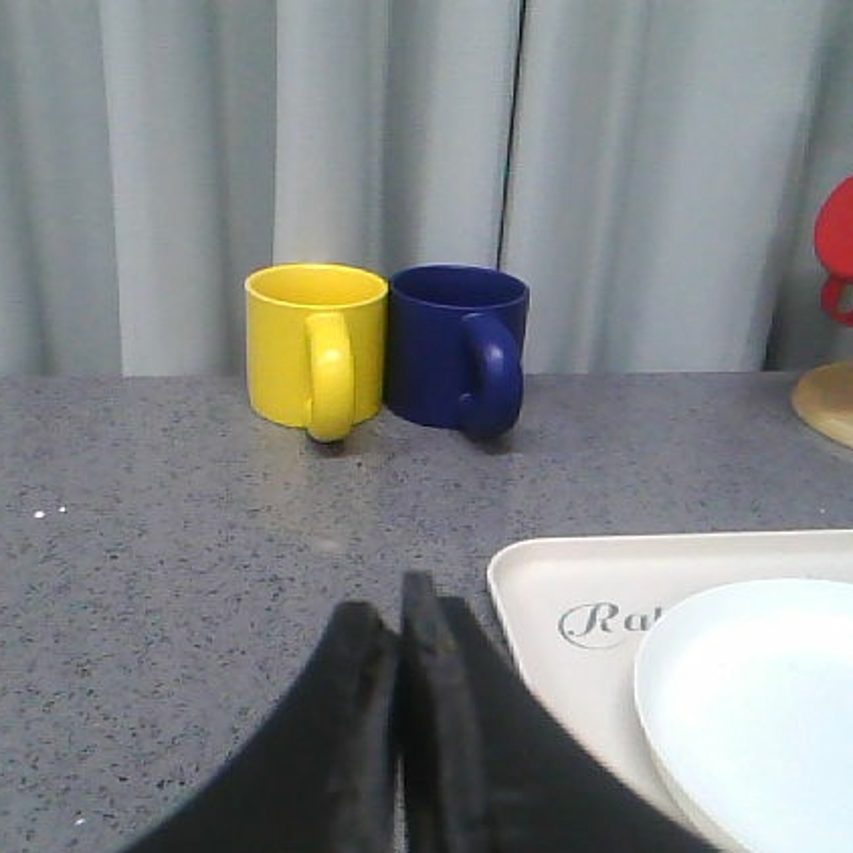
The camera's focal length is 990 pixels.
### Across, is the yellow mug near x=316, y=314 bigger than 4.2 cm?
yes

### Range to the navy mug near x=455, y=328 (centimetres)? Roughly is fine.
58

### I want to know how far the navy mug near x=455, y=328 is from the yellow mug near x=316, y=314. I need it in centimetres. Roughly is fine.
8

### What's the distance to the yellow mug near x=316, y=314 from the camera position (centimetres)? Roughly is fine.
58

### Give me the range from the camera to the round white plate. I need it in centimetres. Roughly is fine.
38

